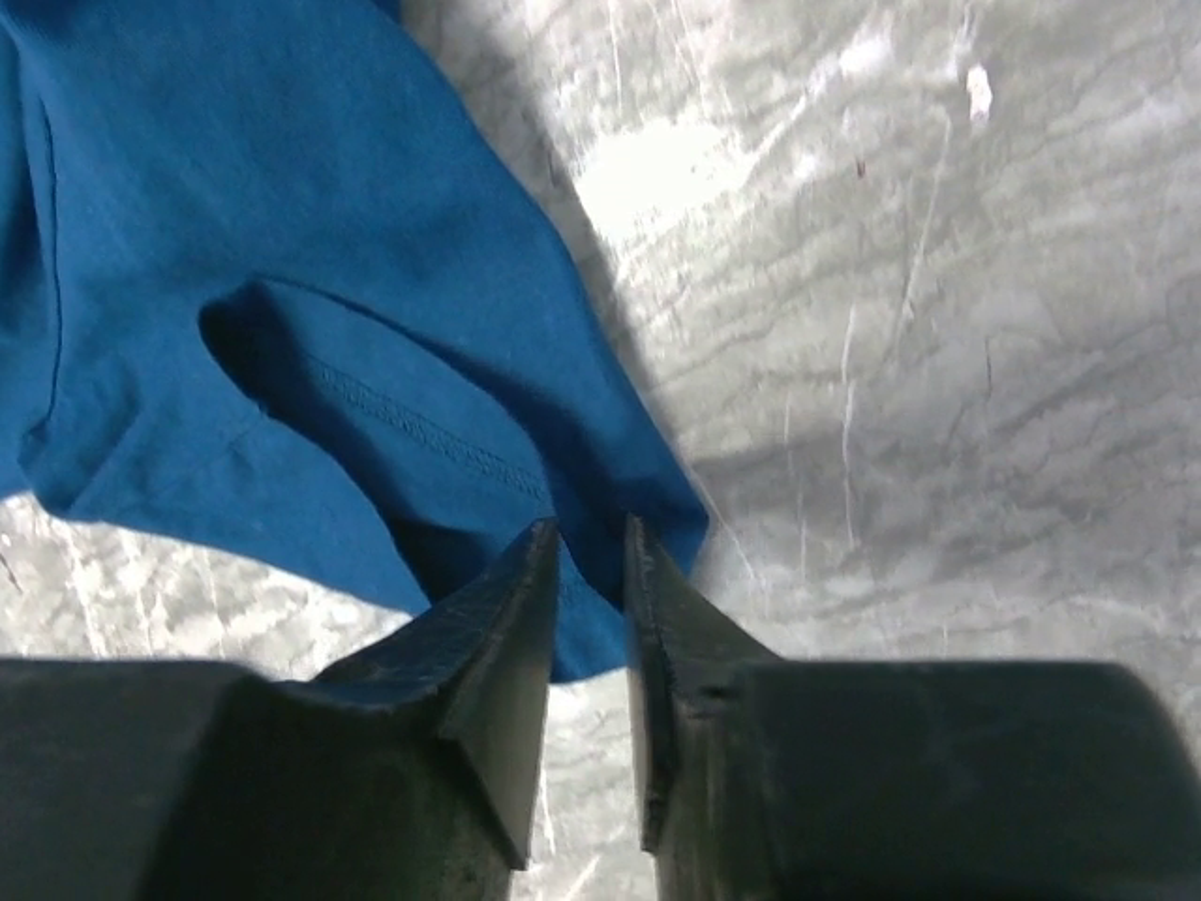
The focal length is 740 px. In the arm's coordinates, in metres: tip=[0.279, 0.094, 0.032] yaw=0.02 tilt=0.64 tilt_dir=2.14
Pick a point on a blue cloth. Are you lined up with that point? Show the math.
Blue cloth: pixel (303, 342)
Where the gripper would land if lowered vertically: (626, 501)
Gap right in the picture ≈ -0.082 m
Gap up in the picture ≈ 0.032 m
Picture right, in the arm's axes = (cos(yaw), sin(yaw)) = (cos(0.02), sin(0.02)) = (1.000, 0.020)
Picture up, in the arm's axes = (-sin(yaw), cos(yaw)) = (-0.020, 1.000)
Move = gap right × picture right + gap up × picture up = -0.082 × (1.000, 0.020) + 0.032 × (-0.020, 1.000) = (-0.083, 0.030) m
New position = tip + move = (0.279, 0.094) + (-0.083, 0.030) = (0.196, 0.124) m
Length of the move = √((-0.083)² + 0.030²) = 0.088 m
Lined up (within 0.02 m)? 0.088 ≥ 0.02, so no
